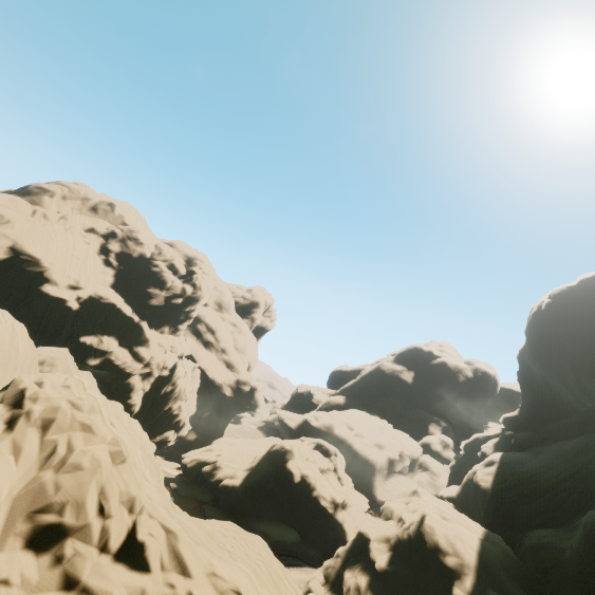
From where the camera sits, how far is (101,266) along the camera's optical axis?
5596 cm

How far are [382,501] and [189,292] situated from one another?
5602cm

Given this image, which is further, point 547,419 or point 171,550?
point 547,419

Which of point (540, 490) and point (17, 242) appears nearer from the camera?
point (540, 490)

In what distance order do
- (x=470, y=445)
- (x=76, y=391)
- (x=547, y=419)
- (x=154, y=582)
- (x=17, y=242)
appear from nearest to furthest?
(x=154, y=582), (x=76, y=391), (x=17, y=242), (x=547, y=419), (x=470, y=445)

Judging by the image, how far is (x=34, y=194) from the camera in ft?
174

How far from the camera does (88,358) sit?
49186 millimetres

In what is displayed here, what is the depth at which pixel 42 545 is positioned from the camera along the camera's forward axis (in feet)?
37.5

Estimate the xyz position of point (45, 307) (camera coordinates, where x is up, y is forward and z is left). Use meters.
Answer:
(-1.36, 46.91, 34.26)

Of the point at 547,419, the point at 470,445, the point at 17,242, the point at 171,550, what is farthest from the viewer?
the point at 470,445

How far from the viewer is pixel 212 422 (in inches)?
3015

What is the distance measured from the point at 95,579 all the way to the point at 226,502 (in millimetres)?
34850

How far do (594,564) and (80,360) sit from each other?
59.5 m

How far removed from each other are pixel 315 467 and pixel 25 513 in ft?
127

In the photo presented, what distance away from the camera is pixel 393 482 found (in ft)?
235

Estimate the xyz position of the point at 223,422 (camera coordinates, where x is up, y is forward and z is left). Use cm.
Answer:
(-2884, 7802, 1702)

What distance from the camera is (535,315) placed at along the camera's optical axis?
159ft

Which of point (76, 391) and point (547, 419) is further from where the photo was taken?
point (547, 419)

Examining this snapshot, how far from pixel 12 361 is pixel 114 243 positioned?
1411 inches

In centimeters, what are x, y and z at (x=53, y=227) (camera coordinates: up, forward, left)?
(1031, 5132, 3629)

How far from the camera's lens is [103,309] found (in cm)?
5220

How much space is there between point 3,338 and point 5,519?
2088 centimetres

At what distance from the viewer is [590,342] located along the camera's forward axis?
4077cm
